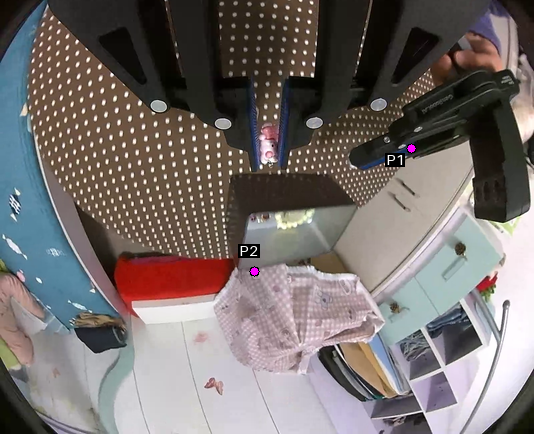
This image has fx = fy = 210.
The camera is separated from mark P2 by 32.9 inches.
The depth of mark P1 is 6.4 inches.
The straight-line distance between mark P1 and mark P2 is 30.4 inches.
